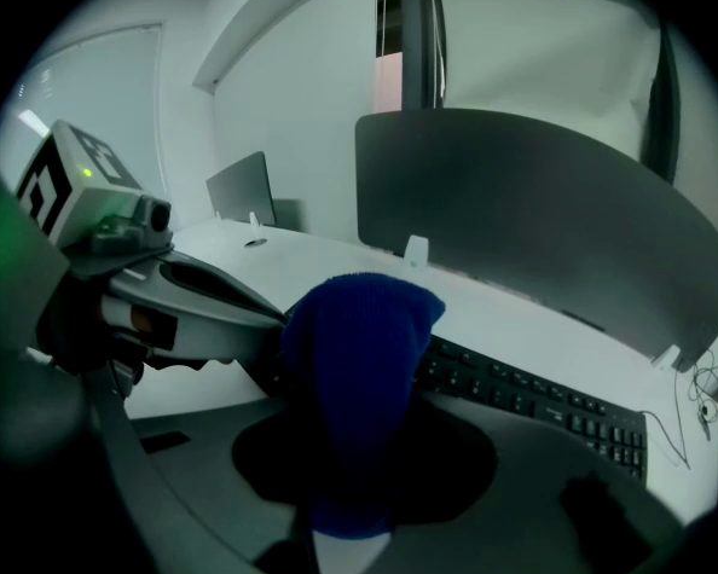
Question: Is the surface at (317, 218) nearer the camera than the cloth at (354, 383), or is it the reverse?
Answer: The cloth at (354, 383)

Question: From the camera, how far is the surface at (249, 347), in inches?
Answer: About 3.7 in

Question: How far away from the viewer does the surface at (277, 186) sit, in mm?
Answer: About 710 mm

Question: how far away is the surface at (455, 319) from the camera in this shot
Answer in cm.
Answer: About 21.9 cm

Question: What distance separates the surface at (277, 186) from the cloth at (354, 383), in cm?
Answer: About 87.4 cm

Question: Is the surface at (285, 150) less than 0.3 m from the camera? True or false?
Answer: False

